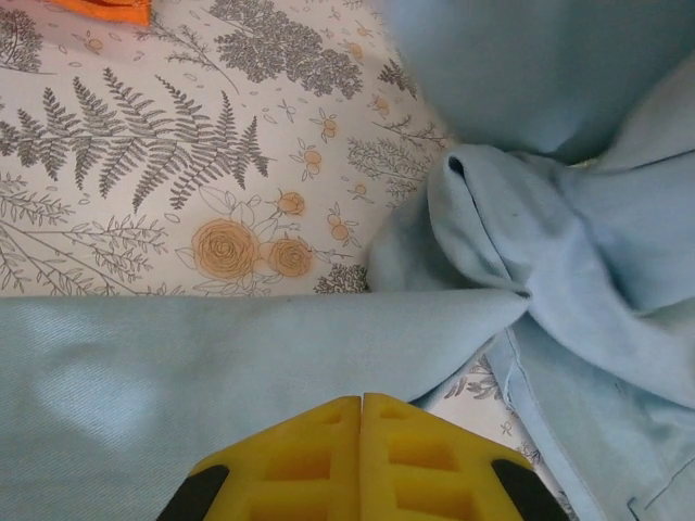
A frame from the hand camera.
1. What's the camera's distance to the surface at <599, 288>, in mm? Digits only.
254
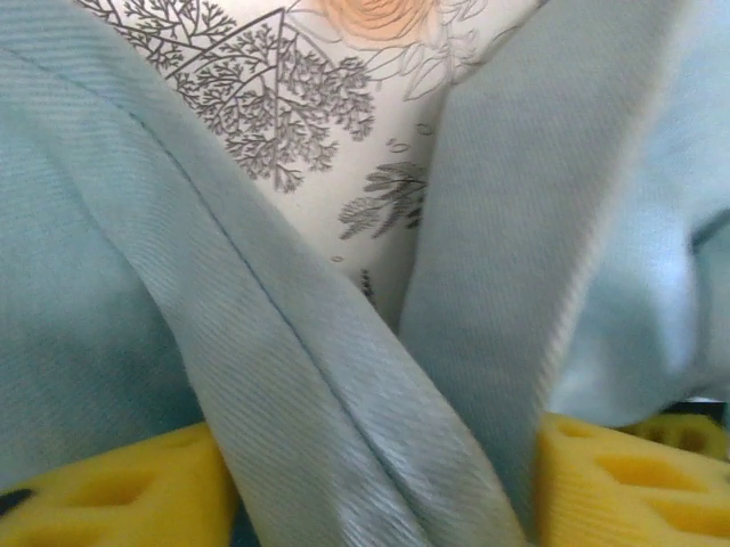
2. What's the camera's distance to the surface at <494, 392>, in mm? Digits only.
93
